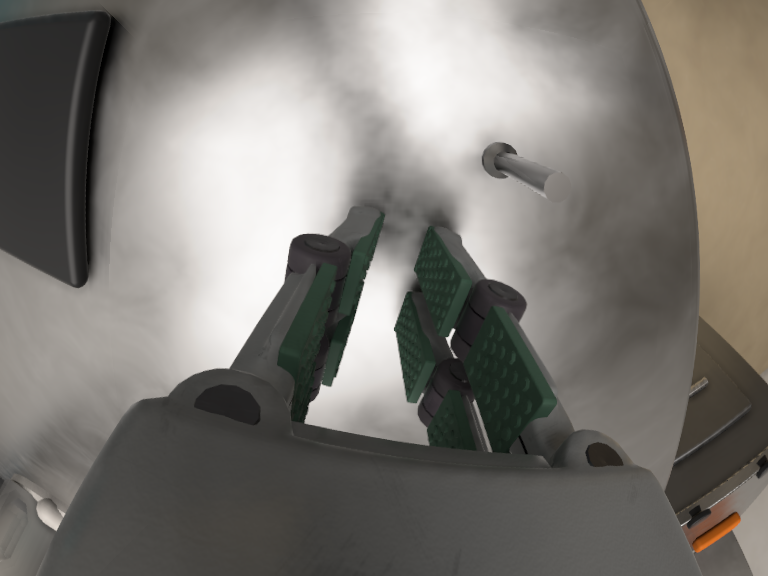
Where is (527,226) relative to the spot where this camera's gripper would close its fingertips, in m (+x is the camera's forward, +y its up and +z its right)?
(0.005, 0.028, 0.057)

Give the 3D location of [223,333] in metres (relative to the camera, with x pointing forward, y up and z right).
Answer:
(0.160, -0.023, -0.080)

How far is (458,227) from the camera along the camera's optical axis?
135 mm

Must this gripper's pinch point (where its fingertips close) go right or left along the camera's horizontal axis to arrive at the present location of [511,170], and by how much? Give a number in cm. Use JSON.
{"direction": "right", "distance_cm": 3.8}

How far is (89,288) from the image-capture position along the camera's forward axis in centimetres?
14.9

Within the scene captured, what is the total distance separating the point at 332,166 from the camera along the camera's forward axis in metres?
0.12

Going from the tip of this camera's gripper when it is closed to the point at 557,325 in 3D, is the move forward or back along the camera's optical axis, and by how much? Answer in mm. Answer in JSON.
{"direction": "forward", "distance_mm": 29}

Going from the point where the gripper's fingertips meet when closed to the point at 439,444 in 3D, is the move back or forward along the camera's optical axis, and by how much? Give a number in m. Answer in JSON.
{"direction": "back", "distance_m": 0.034}

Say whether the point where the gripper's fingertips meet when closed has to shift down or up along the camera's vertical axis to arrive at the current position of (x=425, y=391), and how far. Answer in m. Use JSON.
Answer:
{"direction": "down", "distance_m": 0.032}

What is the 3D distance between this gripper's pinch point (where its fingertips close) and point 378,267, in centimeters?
1.9

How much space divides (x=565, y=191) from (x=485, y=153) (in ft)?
0.16

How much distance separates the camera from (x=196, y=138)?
4.59 inches

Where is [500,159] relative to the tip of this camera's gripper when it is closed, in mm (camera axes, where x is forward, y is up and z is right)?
(-19, 47, 38)

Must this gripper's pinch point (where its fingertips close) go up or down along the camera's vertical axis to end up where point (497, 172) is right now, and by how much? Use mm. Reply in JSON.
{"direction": "up", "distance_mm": 45}

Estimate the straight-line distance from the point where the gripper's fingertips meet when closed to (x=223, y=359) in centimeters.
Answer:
10.1

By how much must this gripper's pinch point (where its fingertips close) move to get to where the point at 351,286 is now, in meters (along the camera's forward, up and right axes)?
(-0.034, 0.003, -0.011)

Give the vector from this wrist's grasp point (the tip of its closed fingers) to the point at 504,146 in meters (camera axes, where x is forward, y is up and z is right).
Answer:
(-0.014, 0.054, 0.042)

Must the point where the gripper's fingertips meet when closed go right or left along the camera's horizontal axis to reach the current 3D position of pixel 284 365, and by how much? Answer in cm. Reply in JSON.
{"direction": "left", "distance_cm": 1.7}
